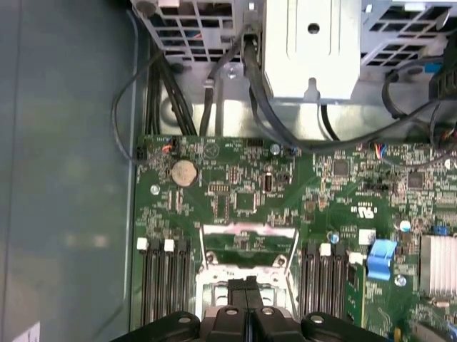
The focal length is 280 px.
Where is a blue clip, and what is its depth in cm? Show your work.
Location: (383, 249)
Edges: (376, 278), (384, 239)
Size in the image = sqrt((384 - 376)^2 + (278 - 239)^2) = 40 px
Actual size: about 3.1 cm
Distance from the camera = focal length * actual size / size in the image = 280 * 3.1 / 40 = 21.7 cm
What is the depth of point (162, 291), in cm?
22.3
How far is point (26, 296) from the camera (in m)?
0.116
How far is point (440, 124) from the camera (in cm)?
22.3
